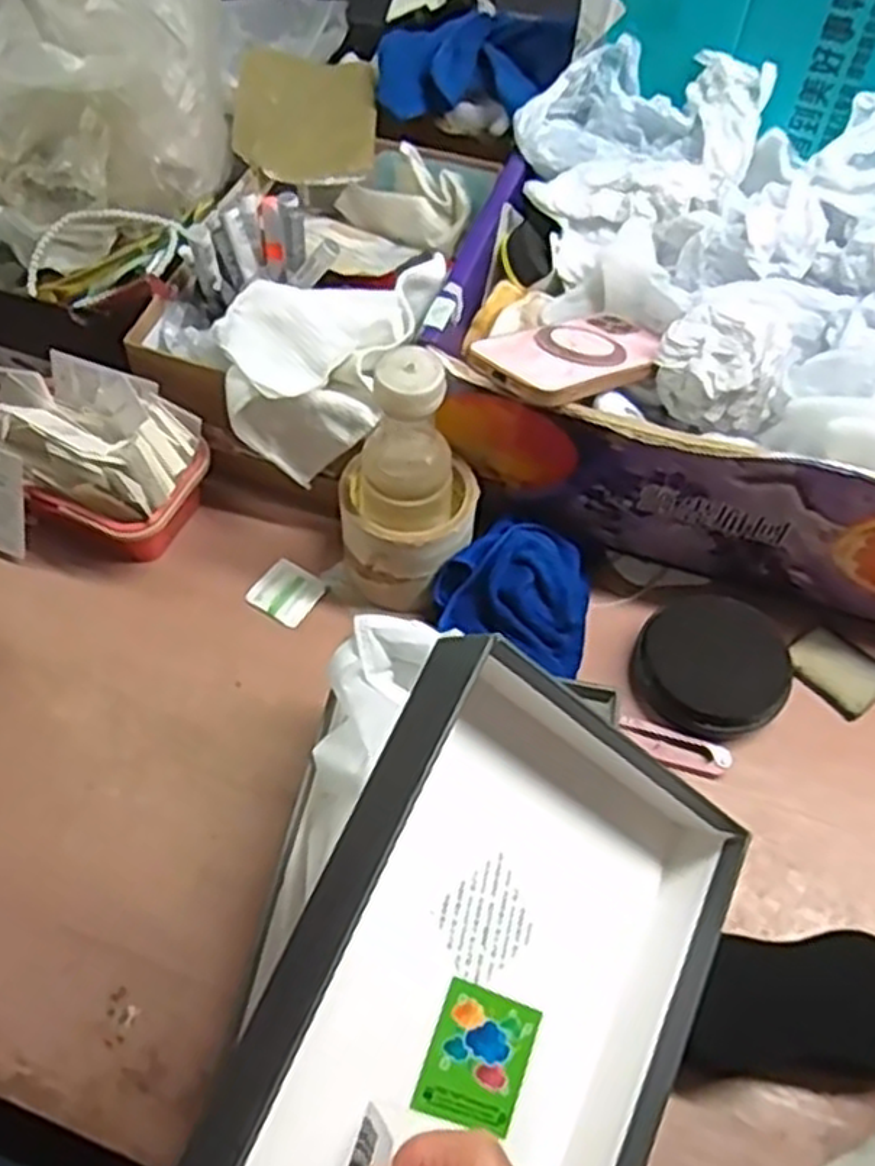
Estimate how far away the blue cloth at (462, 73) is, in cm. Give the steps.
Edges: (375, 60), (569, 60)
Physical size ≈ 16.0 cm
Apparent size = 569 - 375 = 194 px
Focal length ≈ 940 px
Distance = focal length * physical size / apparent size = 940 * 16.0 / 194 = 77.5 cm
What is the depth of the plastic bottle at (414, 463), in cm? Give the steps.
Edges: (430, 349), (390, 611)
Physical size ≈ 16.6 cm
Apparent size = sqrt((430 - 390)^2 + (611 - 349)^2) = 265 px
Distance = focal length * physical size / apparent size = 940 * 16.6 / 265 = 58.9 cm
